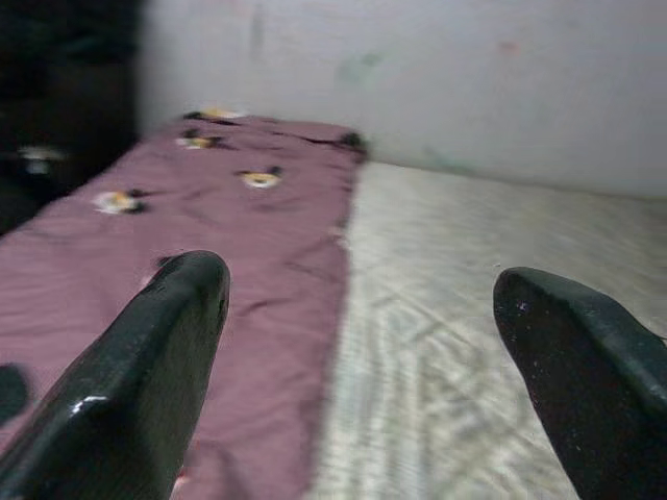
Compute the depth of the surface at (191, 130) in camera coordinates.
I'd say 122.2cm.
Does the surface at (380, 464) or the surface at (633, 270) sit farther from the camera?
The farther one is the surface at (633, 270).
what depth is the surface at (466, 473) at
Looks like 48.3cm.
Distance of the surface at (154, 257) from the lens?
Close to 73.9cm.
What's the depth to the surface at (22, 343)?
Roughly 54.7cm.
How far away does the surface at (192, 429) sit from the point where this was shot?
Roughly 8.2cm from the viewpoint.
